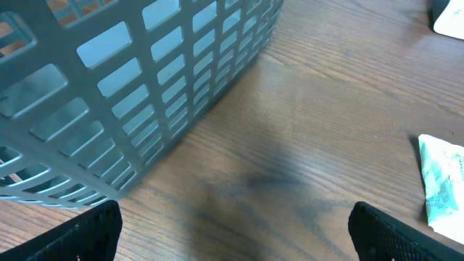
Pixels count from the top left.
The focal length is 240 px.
vertical gripper-frame offset to the grey basket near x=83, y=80?
Options: 5 cm up | 5 cm down
=> 5 cm up
Tell me the sideways offset of the grey basket relative to the end effector.
Options: 7 cm right | 7 cm left
=> 7 cm left
Determine the axial distance between the fingertips and the grey basket. Roughly is fine.
=> 4 cm
